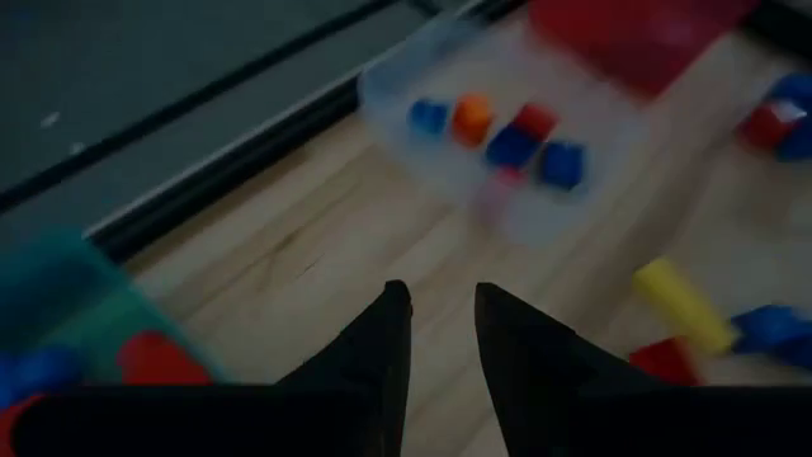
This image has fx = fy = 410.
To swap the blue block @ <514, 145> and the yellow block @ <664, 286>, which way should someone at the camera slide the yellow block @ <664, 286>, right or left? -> Left
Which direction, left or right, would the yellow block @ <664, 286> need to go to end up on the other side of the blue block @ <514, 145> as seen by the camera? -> Left
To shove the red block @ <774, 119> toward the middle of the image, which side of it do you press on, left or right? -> Right
